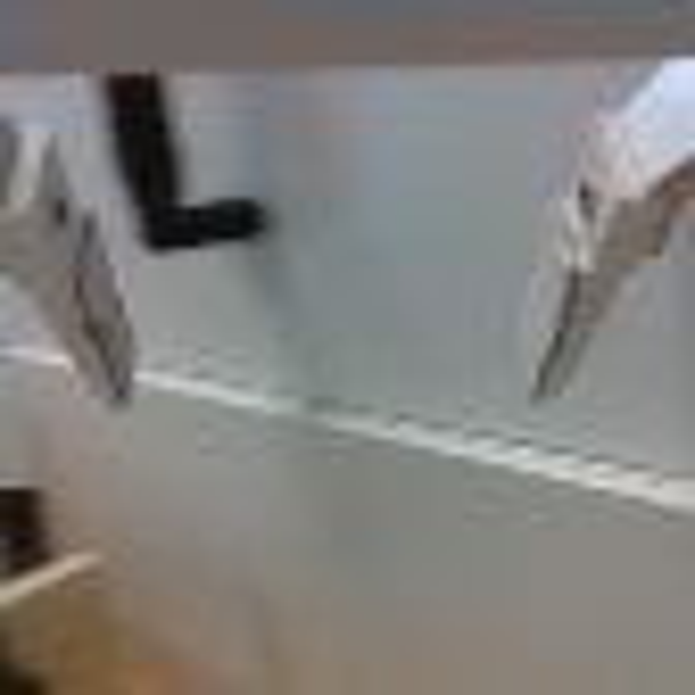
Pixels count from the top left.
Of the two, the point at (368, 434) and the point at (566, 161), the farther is the point at (368, 434).
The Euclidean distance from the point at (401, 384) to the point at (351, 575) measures 118 millimeters.
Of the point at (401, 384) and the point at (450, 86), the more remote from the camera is the point at (401, 384).
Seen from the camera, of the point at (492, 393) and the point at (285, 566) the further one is the point at (285, 566).
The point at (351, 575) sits 483 millimeters from the camera.
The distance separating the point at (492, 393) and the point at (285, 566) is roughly 193 millimeters.
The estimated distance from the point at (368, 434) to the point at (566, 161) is 174 millimeters.
